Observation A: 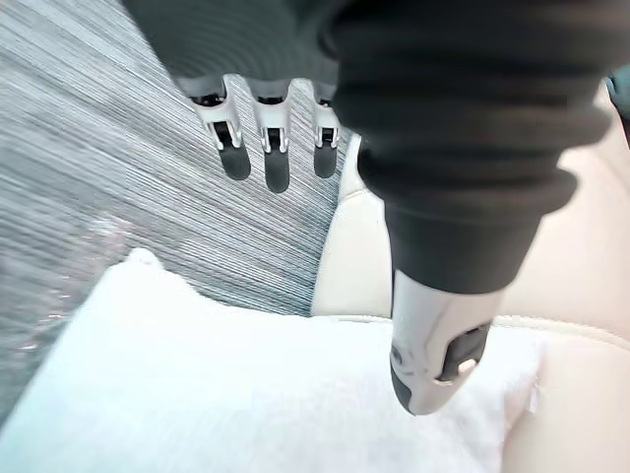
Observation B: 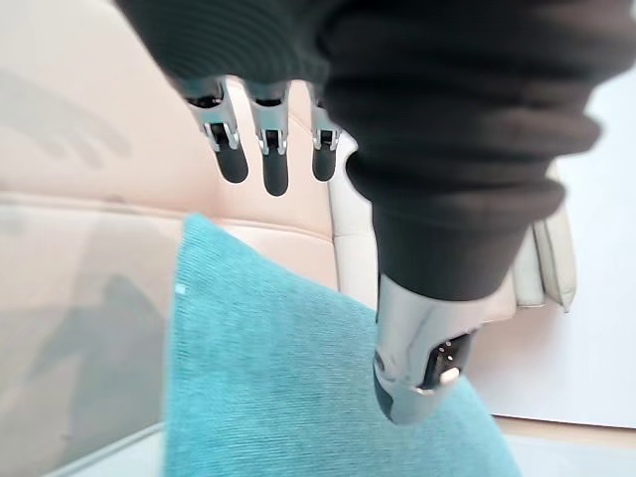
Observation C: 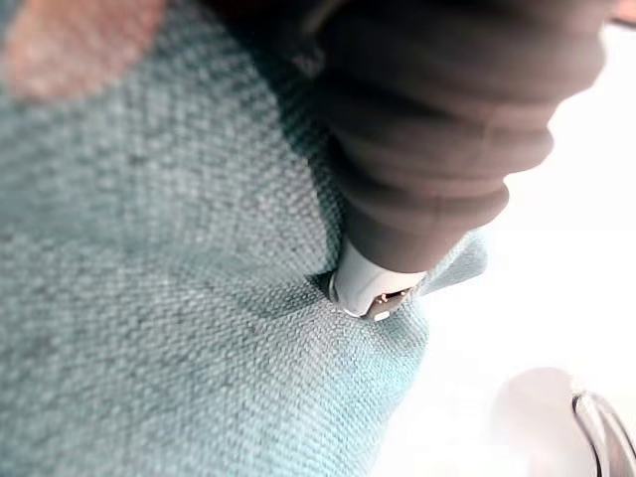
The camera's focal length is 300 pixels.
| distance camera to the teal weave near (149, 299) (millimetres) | 73 |
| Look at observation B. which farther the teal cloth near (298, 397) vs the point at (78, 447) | point at (78, 447) |
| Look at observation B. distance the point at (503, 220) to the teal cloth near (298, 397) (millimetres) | 141 |
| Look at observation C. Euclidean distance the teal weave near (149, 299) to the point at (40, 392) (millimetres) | 27 |
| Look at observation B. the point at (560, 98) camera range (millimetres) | 50 |
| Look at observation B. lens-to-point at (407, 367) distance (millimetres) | 86 |
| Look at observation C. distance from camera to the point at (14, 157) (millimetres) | 54 |
